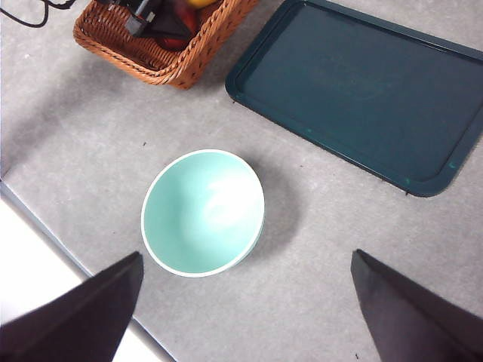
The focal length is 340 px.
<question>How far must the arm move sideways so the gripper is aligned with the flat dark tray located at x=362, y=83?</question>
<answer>Right by 12.4 cm</answer>
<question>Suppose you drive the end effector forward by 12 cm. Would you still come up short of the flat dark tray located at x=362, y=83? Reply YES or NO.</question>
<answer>YES</answer>
